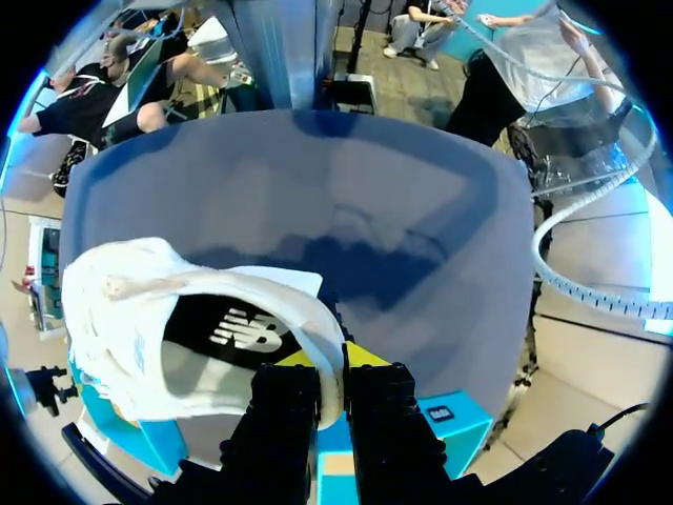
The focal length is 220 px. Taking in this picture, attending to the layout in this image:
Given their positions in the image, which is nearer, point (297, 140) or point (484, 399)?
point (297, 140)

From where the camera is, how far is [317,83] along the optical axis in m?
0.686

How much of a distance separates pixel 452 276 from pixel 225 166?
0.530 metres

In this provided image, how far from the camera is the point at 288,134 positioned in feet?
1.324

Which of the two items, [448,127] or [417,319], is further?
[448,127]

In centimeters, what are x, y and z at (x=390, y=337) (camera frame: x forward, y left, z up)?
(41.5, -11.2, -15.9)

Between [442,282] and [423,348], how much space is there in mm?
147

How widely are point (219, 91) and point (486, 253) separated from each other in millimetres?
1809

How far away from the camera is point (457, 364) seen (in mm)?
427

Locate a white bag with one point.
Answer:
[117,308]

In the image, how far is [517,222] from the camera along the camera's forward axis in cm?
44.6

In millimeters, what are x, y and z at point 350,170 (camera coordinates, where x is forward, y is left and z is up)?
(412, -32, 169)

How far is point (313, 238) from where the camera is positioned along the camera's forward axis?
406 millimetres

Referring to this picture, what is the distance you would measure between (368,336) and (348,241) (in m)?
0.187

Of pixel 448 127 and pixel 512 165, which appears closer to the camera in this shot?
pixel 512 165

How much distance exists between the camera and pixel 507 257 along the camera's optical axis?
0.441 m

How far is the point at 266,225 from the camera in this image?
15.73 inches

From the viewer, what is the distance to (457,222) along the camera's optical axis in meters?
0.429
